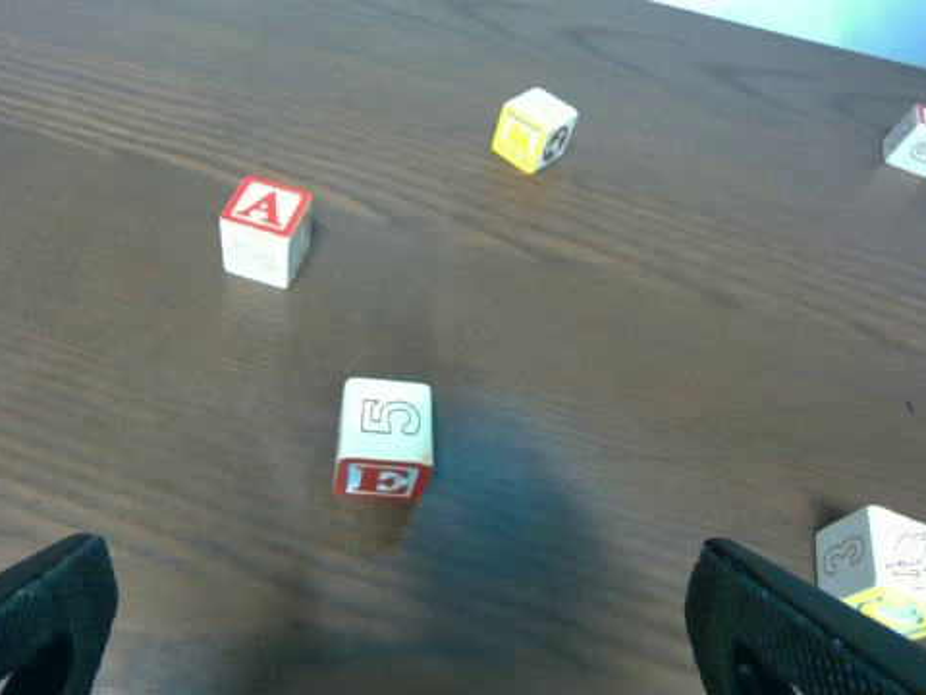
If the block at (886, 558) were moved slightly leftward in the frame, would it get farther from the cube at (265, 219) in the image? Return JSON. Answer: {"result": "no"}
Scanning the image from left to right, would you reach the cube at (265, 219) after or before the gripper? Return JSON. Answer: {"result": "before"}
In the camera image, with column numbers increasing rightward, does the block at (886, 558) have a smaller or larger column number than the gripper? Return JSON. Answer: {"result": "larger"}
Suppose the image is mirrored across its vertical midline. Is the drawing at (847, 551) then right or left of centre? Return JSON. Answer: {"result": "left"}
